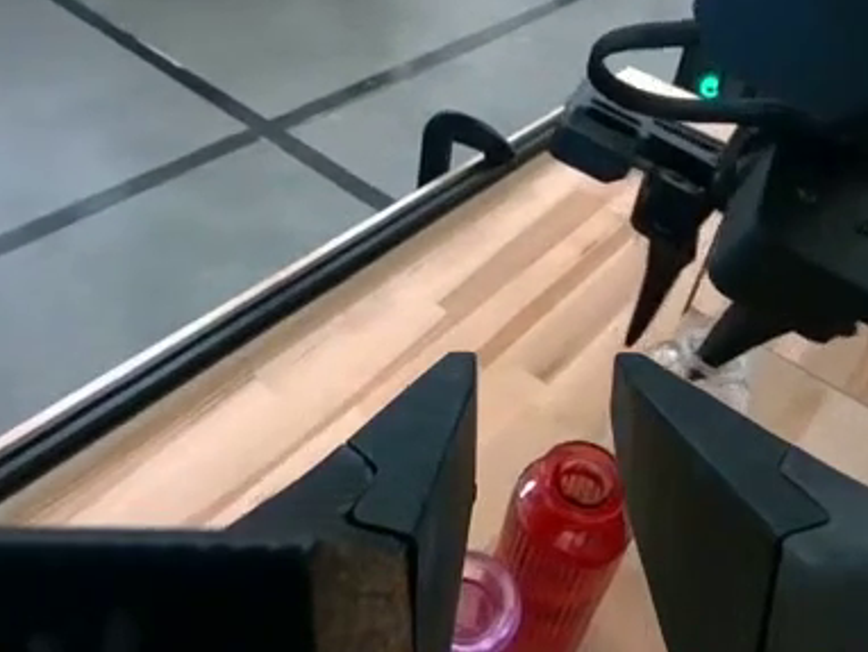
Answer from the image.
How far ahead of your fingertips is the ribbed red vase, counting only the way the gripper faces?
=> 13.0 cm more.
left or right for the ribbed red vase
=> Easy: right.
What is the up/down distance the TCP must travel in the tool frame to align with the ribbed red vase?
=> 13.8 cm down relative to the gripper axis.
